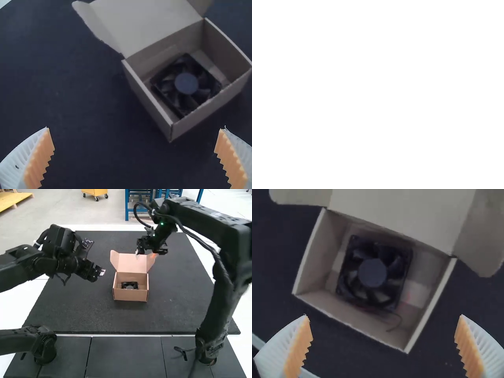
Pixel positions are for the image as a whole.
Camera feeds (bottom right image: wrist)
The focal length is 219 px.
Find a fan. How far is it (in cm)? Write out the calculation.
Pixel: (373, 276)
Edge pixels: (364, 307), (381, 244)
Span in the image = √((381 − 364)² + (307 − 244)²) = 65 px
Actual span ≈ 9.8 cm
Distance from the camera = focal length × actual span ÷ span in the image = 219 × 9.8 ÷ 65 = 33.0 cm
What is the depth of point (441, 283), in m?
0.228
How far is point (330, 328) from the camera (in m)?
0.366
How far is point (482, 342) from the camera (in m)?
0.101
